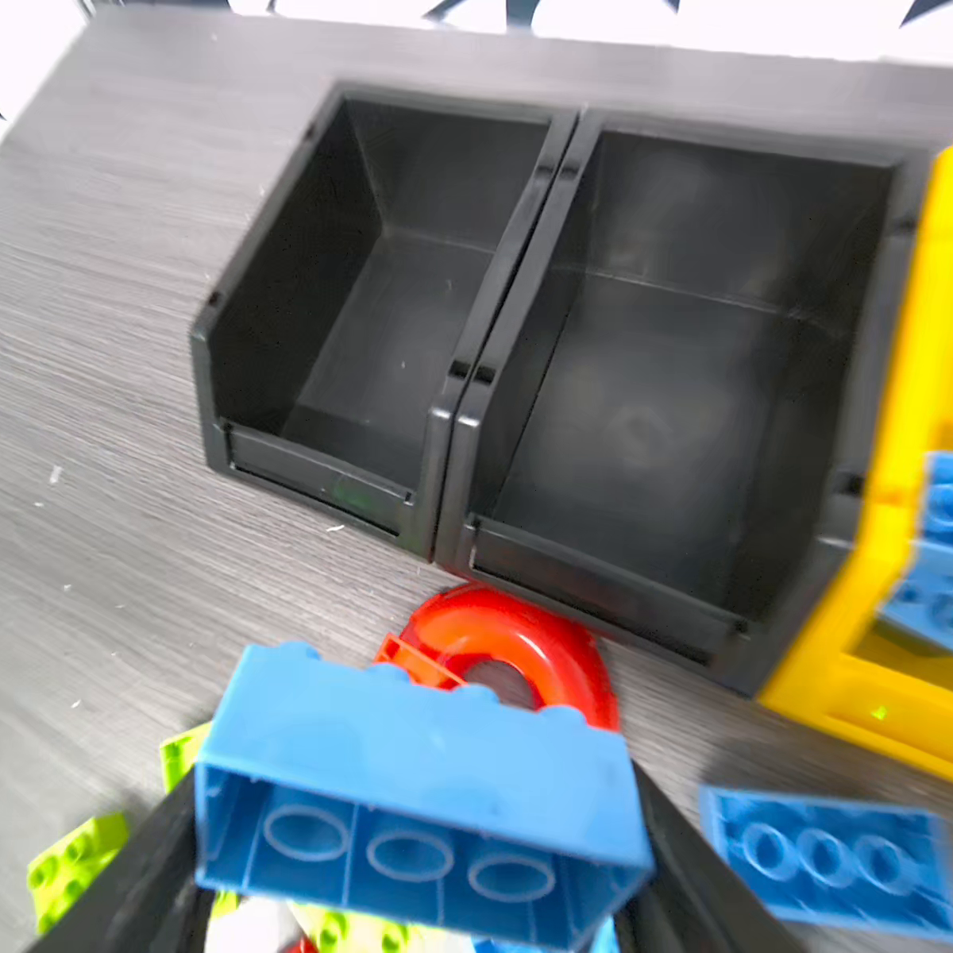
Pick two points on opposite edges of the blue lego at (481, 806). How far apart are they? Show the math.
Physical size ≈ 6.2 cm
Opposite edges: (199, 755), (646, 837)
Size in the image = √((646 - 199)² + (837 - 755)²) = 454 px
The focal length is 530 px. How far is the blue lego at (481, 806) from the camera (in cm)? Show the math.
Distance from the camera = focal length · physical size / size in the image = 530 · 6.2 / 454 = 7.2 cm
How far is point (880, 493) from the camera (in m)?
0.148
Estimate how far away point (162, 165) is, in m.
0.395
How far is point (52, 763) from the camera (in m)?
0.255
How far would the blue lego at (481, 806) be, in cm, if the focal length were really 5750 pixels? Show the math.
Distance from the camera = focal length · physical size / size in the image = 5750 · 6.2 / 454 = 78.5 cm
